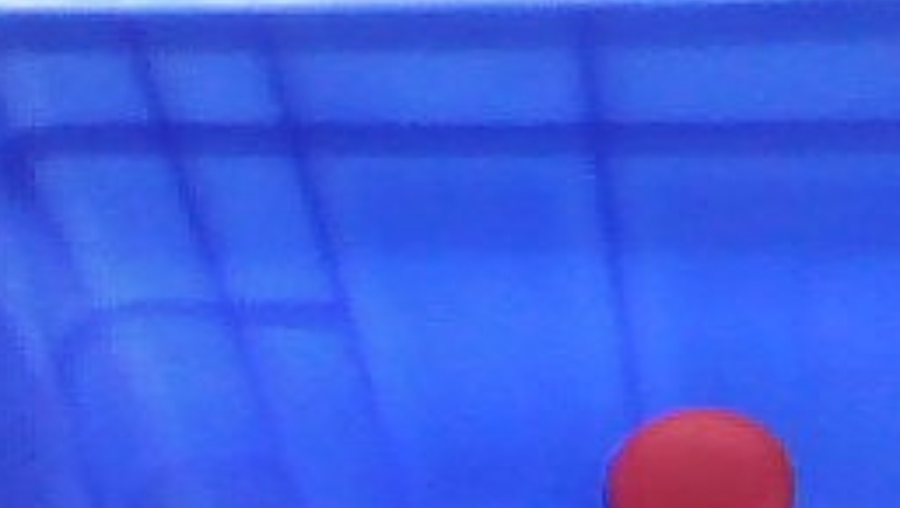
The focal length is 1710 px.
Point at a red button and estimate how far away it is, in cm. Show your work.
Position in the image: (698, 478)
Edge pixels: (607, 488), (793, 488)
Size in the image = 793 − 607 = 186 px
True size ≈ 3.5 cm
Distance from the camera = focal length × true size / size in the image = 1710 × 3.5 / 186 = 32.2 cm
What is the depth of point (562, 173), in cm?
33.2
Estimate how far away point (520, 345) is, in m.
0.368
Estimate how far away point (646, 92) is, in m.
0.314
